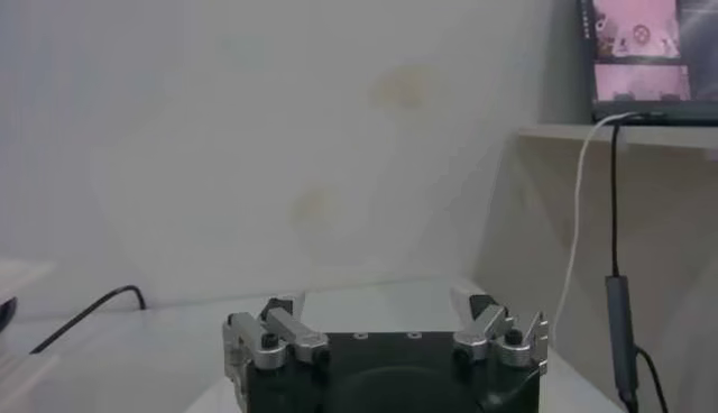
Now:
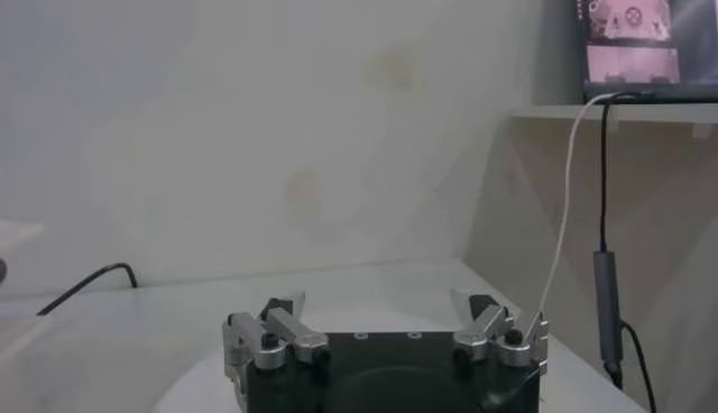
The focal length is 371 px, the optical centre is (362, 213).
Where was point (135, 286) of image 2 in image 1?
[143, 308]
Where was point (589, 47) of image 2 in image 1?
[597, 66]
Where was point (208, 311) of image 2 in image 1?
[215, 335]
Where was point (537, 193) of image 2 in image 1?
[547, 211]
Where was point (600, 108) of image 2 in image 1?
[610, 129]
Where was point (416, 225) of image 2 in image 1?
[424, 244]
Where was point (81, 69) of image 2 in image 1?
[93, 95]
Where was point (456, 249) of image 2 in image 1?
[464, 269]
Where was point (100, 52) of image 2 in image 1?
[112, 79]
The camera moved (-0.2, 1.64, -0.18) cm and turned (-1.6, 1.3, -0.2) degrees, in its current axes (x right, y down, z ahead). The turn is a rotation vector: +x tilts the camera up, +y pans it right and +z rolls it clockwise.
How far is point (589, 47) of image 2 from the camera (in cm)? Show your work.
Match in image 1: (597, 66)
Lens distortion: small
With the camera's turn undone = (597, 66) rotated by (1.6, -1.3, 0.2) degrees = (588, 57)
Disparity in y = 57 - 47 = 10 px
Pixels from centre = 57 - 213 = -156 px
Depth = (focal length * move down - pixels from centre * move ahead) / disparity = (371 * 1.64 - (-156) * (-0.18)) / 10 = (608.44 - 28.08) / 10 = 580.36 / 10 = 58.0 cm
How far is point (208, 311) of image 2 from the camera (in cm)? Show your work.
Match in image 1: (215, 335)
Lens distortion: small
With the camera's turn undone = (215, 335) rotated by (1.6, -1.3, 0.2) degrees = (206, 324)
Disparity in y = 324 - 311 = 13 px
Pixels from centre = 324 - 213 = 111 px
Depth = (focal length * move down - pixels from centre * move ahead) / disparity = (371 * 1.64 - 111 * (-0.18)) / 13 = (608.44 - (-19.98)) / 13 = 628.42 / 13 = 48.3 cm
